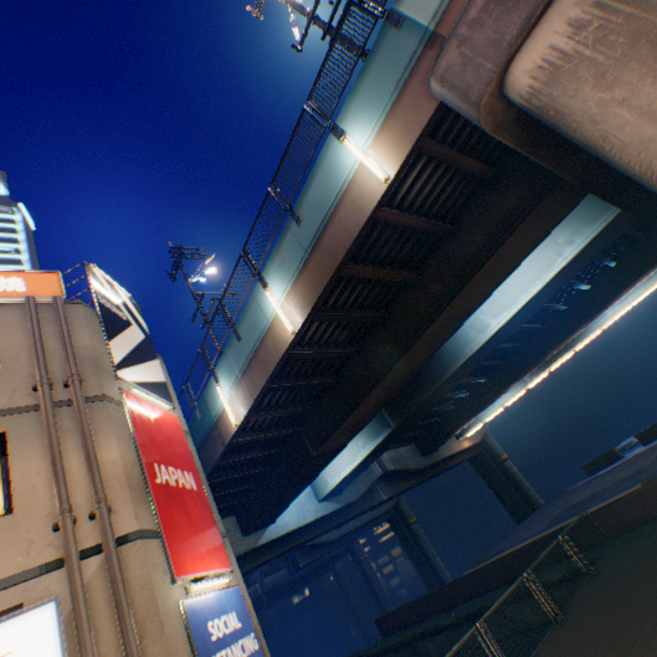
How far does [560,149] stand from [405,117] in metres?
3.08

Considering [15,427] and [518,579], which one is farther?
[518,579]

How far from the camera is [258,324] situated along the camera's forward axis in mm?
13071

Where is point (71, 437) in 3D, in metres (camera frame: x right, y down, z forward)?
(-5.03, 2.13, 7.60)

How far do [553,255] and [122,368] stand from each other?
14.7 metres

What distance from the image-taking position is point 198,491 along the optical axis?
1000 cm

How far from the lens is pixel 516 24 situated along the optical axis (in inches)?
235

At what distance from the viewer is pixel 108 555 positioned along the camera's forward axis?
20.8ft

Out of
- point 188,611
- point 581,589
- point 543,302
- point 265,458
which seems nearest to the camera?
point 188,611

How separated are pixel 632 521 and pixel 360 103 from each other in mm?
15034

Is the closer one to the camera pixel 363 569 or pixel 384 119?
pixel 384 119

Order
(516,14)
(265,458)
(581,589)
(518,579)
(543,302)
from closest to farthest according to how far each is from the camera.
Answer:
(516,14) < (518,579) < (581,589) < (543,302) < (265,458)

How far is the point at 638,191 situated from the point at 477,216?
3849mm

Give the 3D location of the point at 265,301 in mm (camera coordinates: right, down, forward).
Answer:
(-2065, -888, 12727)

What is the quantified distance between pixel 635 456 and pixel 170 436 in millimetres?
31787

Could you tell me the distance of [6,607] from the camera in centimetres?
561

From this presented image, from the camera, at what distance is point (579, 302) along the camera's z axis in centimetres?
2409

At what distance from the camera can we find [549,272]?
14829 mm

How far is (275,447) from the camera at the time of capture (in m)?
18.2

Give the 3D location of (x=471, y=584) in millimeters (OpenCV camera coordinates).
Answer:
(6096, 10980, 17505)

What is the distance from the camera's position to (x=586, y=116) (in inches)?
217

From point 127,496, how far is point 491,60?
9.78 meters
